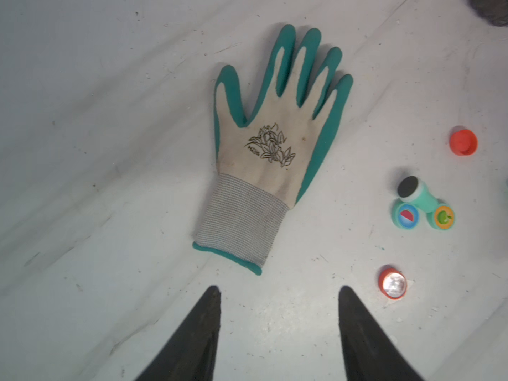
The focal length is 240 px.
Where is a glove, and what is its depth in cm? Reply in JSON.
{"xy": [272, 147], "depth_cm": 23.6}
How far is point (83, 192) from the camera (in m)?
0.227
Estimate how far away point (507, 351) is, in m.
0.249
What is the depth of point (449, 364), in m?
0.243
